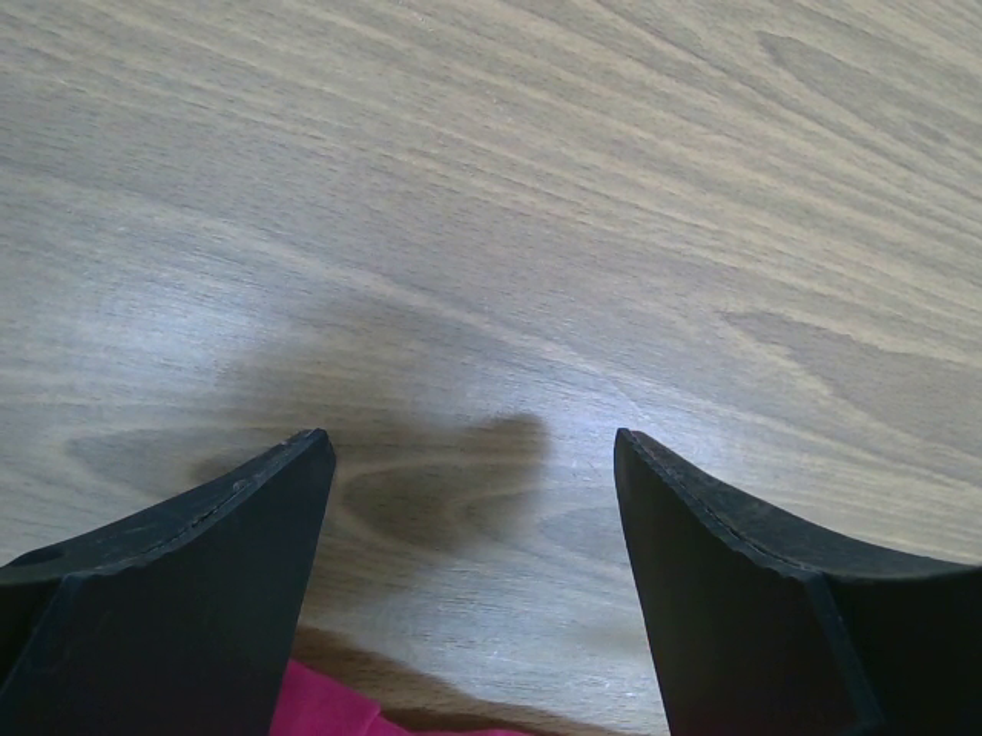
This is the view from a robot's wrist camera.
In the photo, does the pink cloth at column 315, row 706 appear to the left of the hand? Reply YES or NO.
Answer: YES
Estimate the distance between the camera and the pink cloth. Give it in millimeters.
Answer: 140 mm
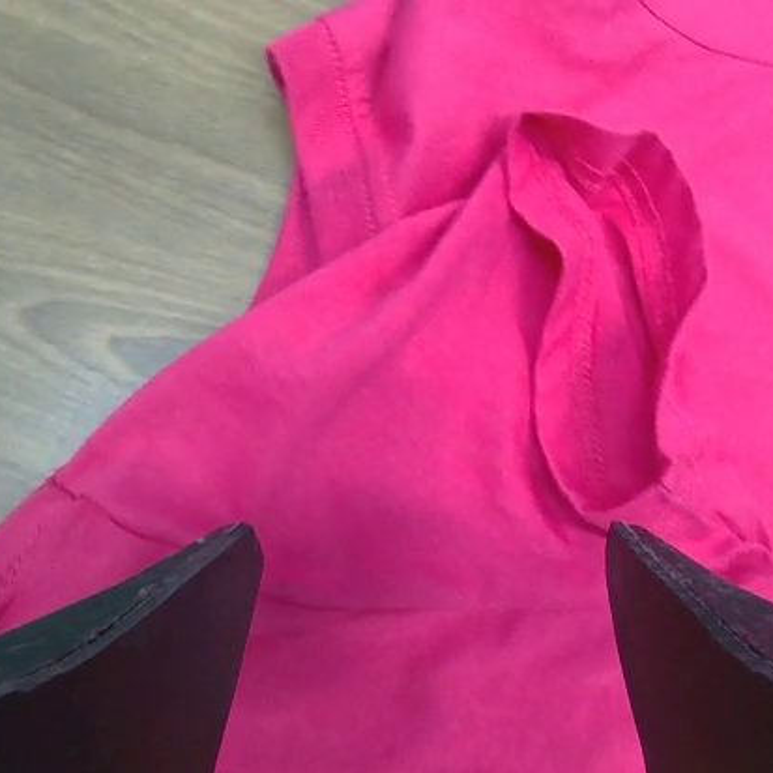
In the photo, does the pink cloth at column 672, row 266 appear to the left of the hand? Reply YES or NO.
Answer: NO
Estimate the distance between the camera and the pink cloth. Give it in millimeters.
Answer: 222 mm
